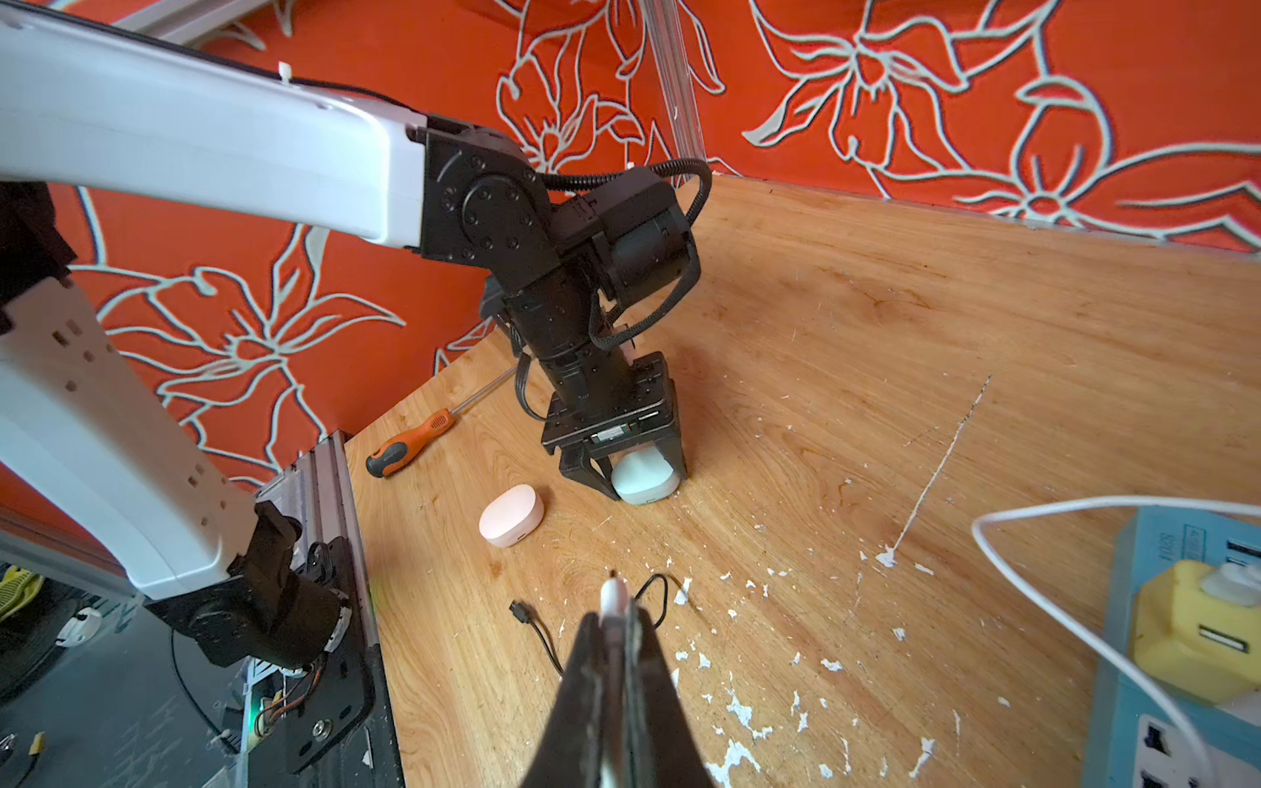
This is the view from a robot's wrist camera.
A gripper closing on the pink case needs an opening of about 43 mm.
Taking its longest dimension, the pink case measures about 62 mm.
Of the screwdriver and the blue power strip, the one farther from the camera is the screwdriver.
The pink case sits 406 mm from the camera.
